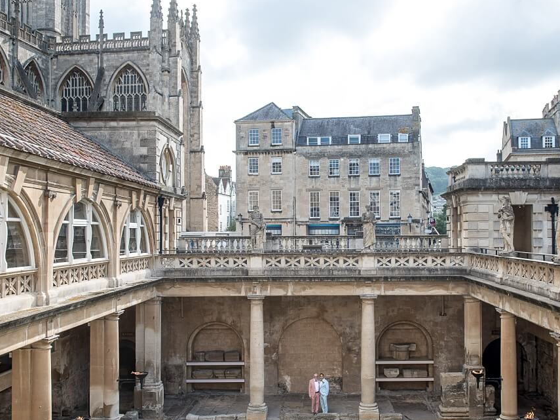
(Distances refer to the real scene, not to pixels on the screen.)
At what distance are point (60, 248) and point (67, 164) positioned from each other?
7.75 feet

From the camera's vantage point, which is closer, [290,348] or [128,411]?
[128,411]

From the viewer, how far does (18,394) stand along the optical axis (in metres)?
13.7

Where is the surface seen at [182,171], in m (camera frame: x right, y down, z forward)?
(-5.48, -2.17, 32.82)

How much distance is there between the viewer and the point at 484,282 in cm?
1808

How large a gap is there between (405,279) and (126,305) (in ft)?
32.9

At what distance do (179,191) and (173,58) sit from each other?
15160 millimetres

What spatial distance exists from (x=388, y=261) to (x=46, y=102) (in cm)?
2678

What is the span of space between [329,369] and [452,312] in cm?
604

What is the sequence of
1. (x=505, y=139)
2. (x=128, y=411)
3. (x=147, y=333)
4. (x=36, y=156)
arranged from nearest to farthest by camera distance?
1. (x=36, y=156)
2. (x=128, y=411)
3. (x=147, y=333)
4. (x=505, y=139)

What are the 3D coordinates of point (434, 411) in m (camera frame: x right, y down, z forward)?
(6.02, 7.86, 21.92)

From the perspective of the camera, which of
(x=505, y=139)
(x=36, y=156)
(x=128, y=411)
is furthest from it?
(x=505, y=139)

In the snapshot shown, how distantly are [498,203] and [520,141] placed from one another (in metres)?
34.1

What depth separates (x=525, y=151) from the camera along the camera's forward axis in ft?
166

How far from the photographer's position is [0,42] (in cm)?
3463

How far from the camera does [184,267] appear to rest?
22.3 m

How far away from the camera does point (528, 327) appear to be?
22114 millimetres

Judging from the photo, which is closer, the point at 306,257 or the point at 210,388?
the point at 306,257

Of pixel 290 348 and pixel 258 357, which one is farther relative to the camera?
pixel 290 348

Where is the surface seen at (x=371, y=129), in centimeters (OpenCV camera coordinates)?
(862, -755, 5346)

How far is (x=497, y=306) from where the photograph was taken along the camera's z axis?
1732 centimetres

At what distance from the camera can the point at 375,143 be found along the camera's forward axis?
52.1 m

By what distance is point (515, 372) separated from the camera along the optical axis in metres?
17.4
